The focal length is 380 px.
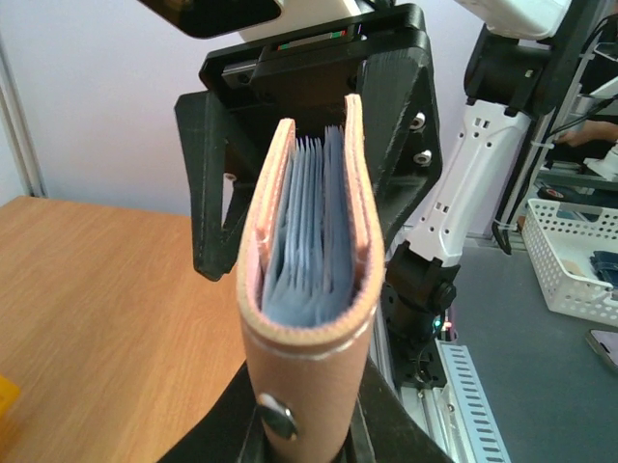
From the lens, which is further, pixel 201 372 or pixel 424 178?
pixel 201 372

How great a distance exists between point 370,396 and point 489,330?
23.73 inches

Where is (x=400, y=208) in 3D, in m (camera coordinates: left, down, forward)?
(-0.037, -0.008, 0.149)

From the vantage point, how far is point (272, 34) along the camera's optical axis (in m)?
0.160

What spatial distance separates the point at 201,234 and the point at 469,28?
65.0 cm

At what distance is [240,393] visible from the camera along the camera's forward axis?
6.7 cm

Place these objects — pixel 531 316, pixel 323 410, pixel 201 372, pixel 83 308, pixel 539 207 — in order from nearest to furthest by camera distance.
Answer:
pixel 323 410 → pixel 201 372 → pixel 83 308 → pixel 531 316 → pixel 539 207

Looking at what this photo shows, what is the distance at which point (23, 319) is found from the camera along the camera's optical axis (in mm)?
518

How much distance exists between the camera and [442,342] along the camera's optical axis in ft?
1.819

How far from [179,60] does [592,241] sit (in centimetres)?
91.2

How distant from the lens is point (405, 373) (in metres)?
0.492

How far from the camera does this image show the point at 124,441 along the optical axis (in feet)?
1.301

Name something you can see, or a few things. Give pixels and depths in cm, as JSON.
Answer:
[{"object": "metal snap stud", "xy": [278, 417], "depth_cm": 5.0}]

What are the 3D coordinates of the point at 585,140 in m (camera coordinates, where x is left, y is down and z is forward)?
(-0.918, -0.290, 1.229)

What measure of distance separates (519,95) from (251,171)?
336 mm

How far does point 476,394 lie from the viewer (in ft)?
1.586

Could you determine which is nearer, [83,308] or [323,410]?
[323,410]

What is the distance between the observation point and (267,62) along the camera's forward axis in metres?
0.154
